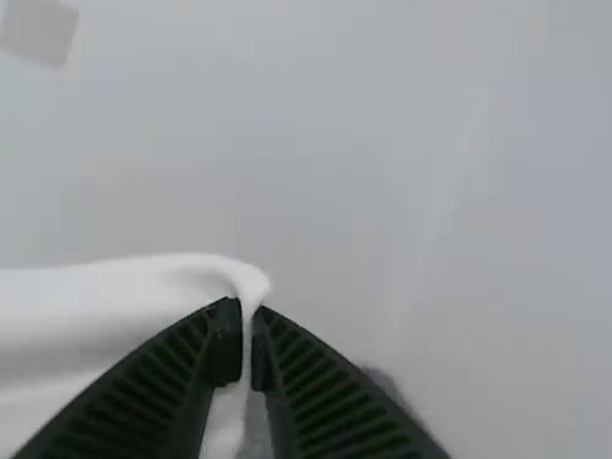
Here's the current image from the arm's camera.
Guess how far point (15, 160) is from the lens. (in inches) 20.4 inches
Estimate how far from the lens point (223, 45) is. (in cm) 56.4 centimetres
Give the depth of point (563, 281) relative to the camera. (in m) 0.599 metres
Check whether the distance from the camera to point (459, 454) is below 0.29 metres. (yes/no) no
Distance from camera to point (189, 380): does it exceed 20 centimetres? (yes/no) no
